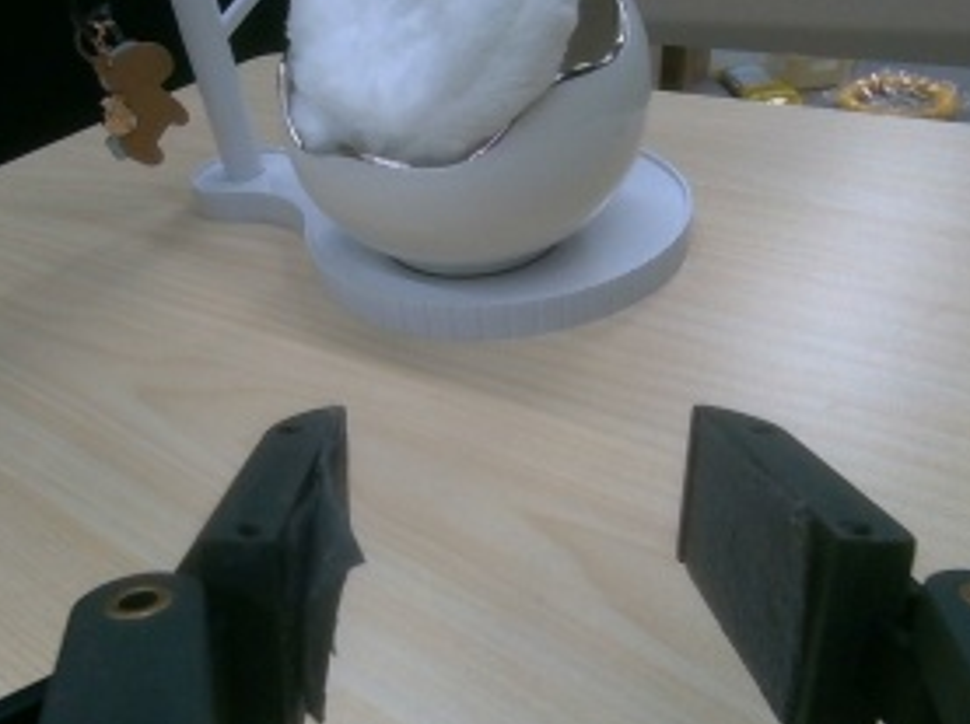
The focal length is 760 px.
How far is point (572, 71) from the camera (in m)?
0.23
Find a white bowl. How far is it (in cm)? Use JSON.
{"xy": [470, 215], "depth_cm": 24.8}
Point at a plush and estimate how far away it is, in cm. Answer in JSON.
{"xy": [418, 68], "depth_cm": 23.2}
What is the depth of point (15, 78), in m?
0.60
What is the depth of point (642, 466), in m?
0.23
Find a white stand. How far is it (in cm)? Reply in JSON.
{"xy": [611, 264], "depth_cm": 28.9}
